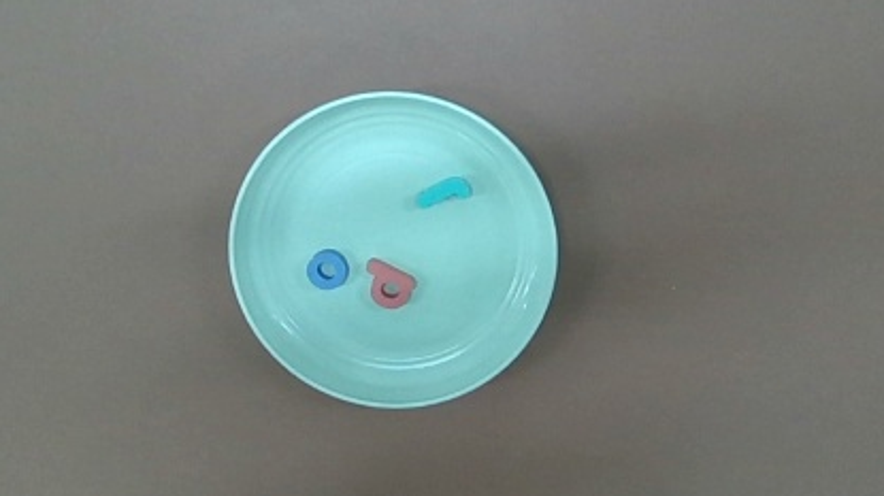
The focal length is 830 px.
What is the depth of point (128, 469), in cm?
56.3
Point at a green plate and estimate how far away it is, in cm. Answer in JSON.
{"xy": [352, 179], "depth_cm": 50.8}
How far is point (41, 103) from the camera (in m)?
0.502
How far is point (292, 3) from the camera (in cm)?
48.7
